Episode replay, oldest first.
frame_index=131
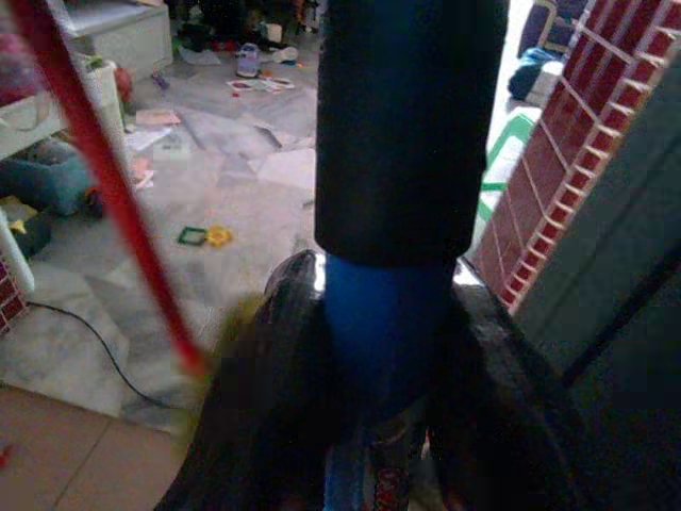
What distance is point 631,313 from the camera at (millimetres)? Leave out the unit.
405
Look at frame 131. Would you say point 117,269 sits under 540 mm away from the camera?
no
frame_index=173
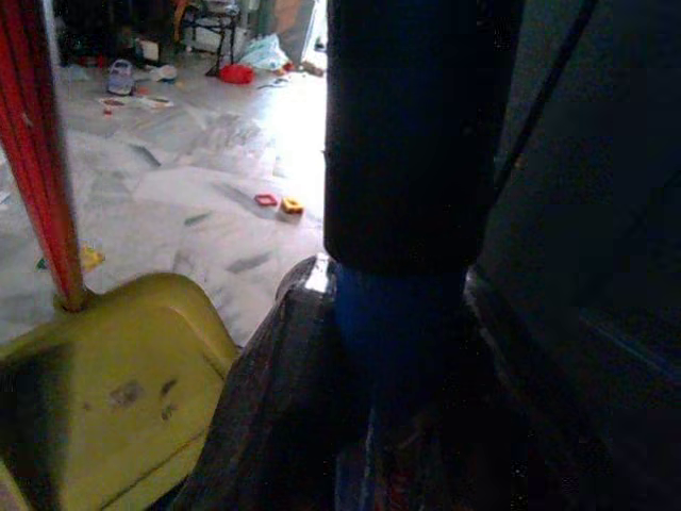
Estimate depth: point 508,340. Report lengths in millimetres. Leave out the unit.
64
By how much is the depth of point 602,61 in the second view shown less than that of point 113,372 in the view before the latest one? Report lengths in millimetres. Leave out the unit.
538
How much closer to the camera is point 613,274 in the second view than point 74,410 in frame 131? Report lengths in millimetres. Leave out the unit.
440
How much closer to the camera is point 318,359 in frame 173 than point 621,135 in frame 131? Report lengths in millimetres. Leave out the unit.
256
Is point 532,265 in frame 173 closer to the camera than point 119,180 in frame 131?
no
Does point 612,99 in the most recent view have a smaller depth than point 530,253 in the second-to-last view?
yes
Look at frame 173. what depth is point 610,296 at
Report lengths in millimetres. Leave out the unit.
407
